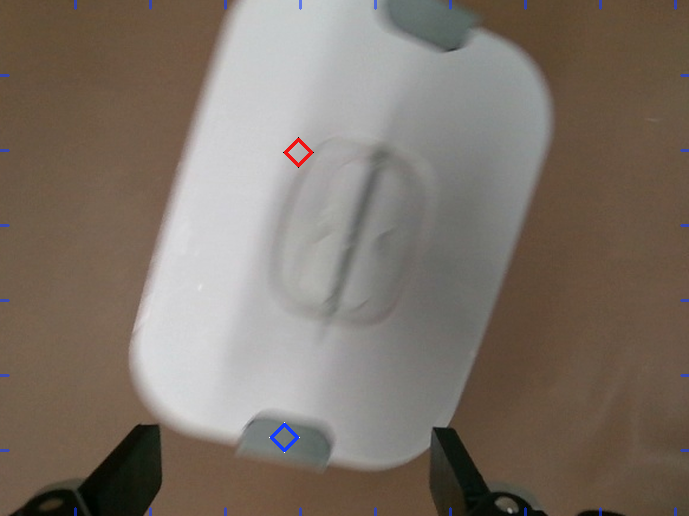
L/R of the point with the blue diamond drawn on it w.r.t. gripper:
Left.
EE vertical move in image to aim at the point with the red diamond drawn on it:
Up.
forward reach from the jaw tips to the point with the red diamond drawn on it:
15.4 cm.
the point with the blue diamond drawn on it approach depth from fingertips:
14.8 cm.
